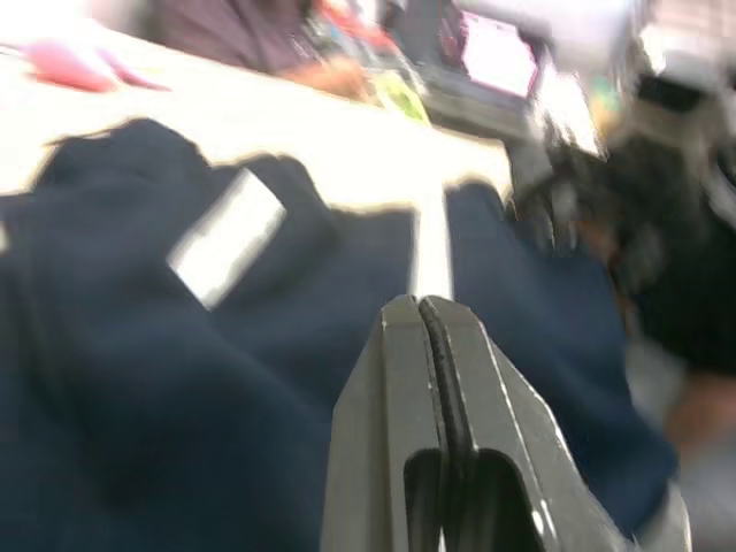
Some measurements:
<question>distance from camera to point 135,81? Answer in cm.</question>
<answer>approximately 52.6 cm</answer>
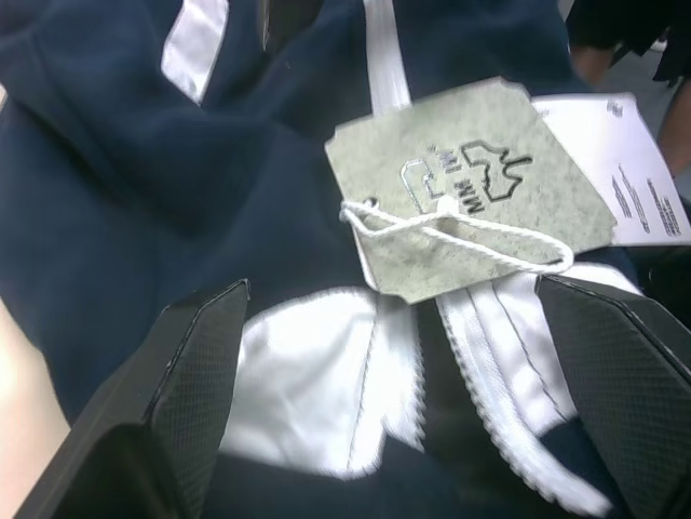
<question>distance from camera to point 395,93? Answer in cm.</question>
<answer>approximately 15.6 cm</answer>
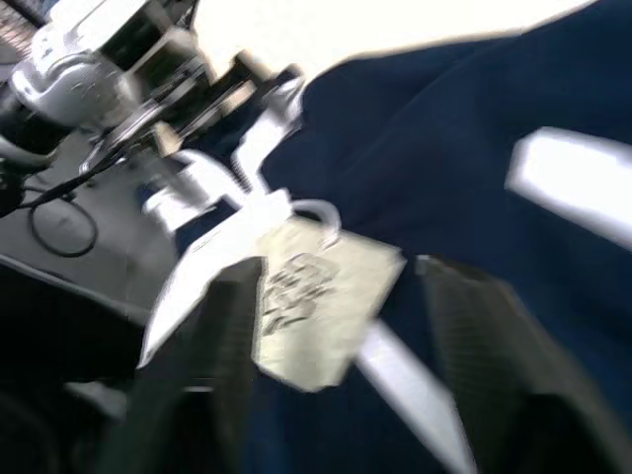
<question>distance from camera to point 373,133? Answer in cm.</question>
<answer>approximately 21.9 cm</answer>
